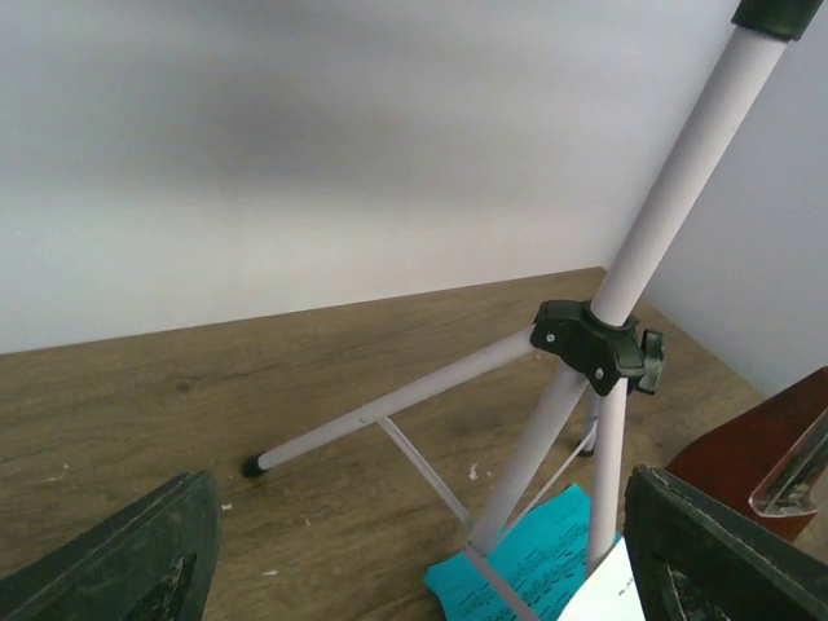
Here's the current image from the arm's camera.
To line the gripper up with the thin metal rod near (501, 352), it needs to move 4.6cm to the right.
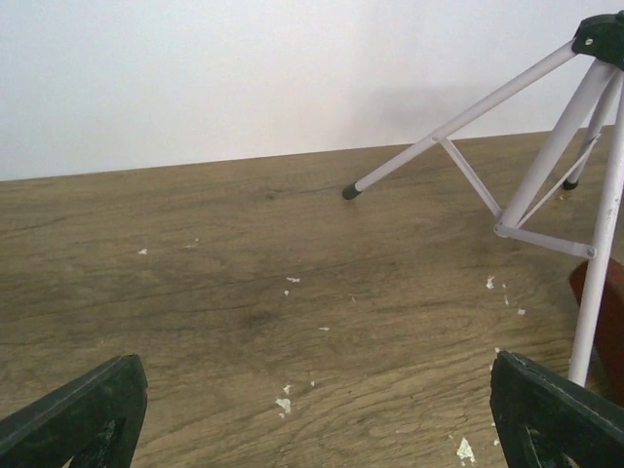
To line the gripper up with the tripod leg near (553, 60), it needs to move 20.1cm to the right.
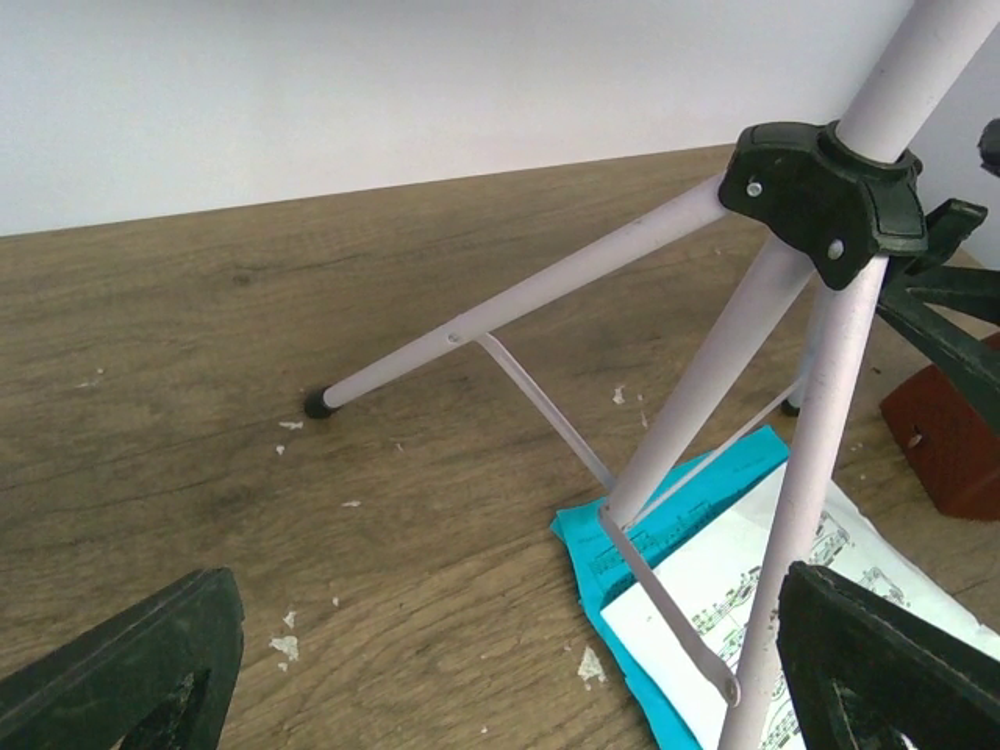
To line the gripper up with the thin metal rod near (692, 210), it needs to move 6.0cm to the right.
